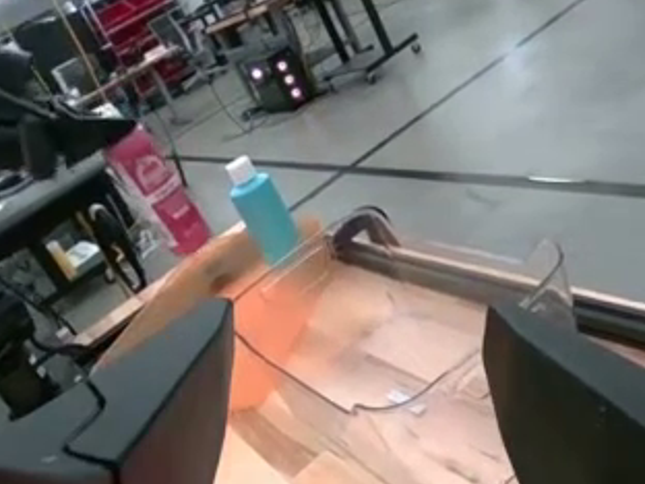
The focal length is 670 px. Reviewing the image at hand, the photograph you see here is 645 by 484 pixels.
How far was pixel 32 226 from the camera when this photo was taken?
4.228 ft

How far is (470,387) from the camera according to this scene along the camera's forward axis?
523 mm

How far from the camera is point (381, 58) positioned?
4981mm

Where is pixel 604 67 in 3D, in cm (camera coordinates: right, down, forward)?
(139.8, -86.9, 334.0)

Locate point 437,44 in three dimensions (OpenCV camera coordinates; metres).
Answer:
(0.869, -1.505, 5.083)

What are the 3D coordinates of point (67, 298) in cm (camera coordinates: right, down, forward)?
(-139.2, 30.8, 362.4)

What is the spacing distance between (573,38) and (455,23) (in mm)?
1619

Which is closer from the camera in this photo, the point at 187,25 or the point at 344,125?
the point at 344,125

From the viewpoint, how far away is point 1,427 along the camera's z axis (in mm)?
767

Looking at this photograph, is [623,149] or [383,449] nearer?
[383,449]

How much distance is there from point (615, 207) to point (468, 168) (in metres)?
0.847

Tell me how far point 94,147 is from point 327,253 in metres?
0.294

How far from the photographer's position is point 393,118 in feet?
13.231

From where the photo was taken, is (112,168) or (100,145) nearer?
(100,145)

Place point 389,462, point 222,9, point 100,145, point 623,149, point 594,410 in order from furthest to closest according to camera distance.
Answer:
point 222,9
point 623,149
point 100,145
point 389,462
point 594,410

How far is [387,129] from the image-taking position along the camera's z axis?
394.0 centimetres

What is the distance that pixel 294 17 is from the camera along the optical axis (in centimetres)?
559.1

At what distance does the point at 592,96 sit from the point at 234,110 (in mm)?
3501

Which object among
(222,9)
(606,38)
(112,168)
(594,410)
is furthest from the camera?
(222,9)

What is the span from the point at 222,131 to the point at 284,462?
5.206 meters

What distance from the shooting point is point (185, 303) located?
0.820m

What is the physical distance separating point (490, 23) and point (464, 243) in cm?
302.0

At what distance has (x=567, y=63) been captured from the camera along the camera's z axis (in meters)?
3.633
